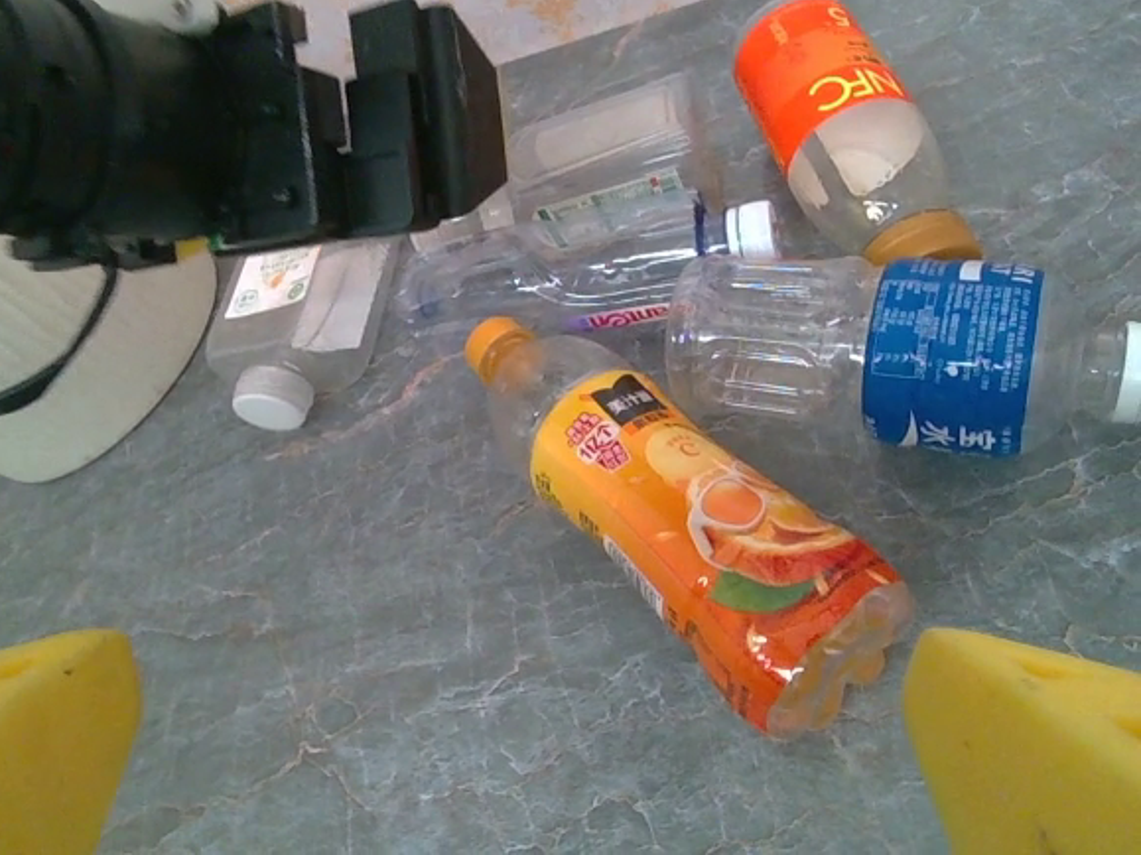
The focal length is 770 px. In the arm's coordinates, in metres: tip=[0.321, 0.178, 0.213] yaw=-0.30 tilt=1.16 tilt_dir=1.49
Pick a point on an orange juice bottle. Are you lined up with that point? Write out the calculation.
Orange juice bottle: pixel (708, 548)
Where the gripper would land if lowered vertically: (813, 840)
Gap right in the picture ≈ -0.004 m
Gap up in the picture ≈ 0.071 m
Picture right, in the arm's axes = (cos(yaw), sin(yaw)) = (cos(-0.30), sin(-0.30)) = (0.955, -0.296)
Picture up, in the arm's axes = (-sin(yaw), cos(yaw)) = (0.296, 0.955)
Move = gap right * picture right + gap up * picture up = -0.004 * (0.955, -0.296) + 0.071 * (0.296, 0.955) = (0.017, 0.069) m
New position = tip + move = (0.321, 0.178) + (0.017, 0.069) = (0.338, 0.247) m
Distance to move = sqrt(0.017^2 + 0.069^2) = 0.071 m
Lined up (within 0.02 m)? 0.071 >= 0.02, so no
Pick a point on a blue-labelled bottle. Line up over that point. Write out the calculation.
Blue-labelled bottle: pixel (925, 353)
Where the gripper would land if lowered vertically: (813, 840)
Gap right in the picture ≈ 0.072 m
Gap up in the picture ≈ 0.121 m
Picture right, in the arm's axes = (cos(yaw), sin(yaw)) = (cos(-0.30), sin(-0.30)) = (0.955, -0.296)
Picture up, in the arm's axes = (-sin(yaw), cos(yaw)) = (0.296, 0.955)
Move = gap right * picture right + gap up * picture up = 0.072 * (0.955, -0.296) + 0.121 * (0.296, 0.955) = (0.105, 0.094) m
New position = tip + move = (0.321, 0.178) + (0.105, 0.094) = (0.426, 0.272) m
Distance to move = sqrt(0.105^2 + 0.094^2) = 0.141 m
Lined up before the move (within 0.02 m)? 0.141 >= 0.02, so no
